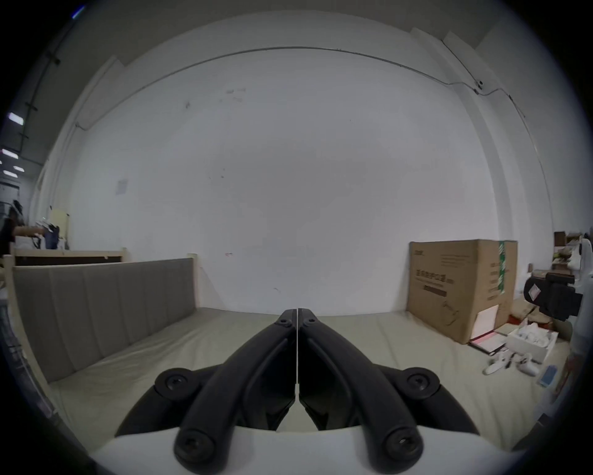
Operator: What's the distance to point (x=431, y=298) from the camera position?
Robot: About 31.3 inches
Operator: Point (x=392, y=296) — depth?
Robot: About 42.5 inches
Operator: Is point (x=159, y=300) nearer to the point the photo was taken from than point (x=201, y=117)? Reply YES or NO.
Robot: YES
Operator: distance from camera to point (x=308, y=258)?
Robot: About 43.4 inches
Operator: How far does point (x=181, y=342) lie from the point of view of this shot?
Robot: About 23.0 inches
